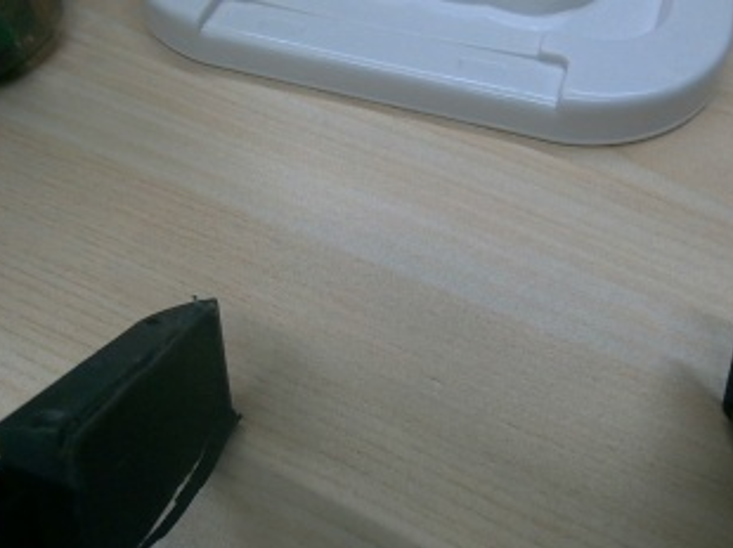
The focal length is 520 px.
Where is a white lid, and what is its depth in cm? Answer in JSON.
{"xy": [575, 72], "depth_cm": 12.0}
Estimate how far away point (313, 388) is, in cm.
9.9
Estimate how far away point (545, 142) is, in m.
0.126
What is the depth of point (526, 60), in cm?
12.4
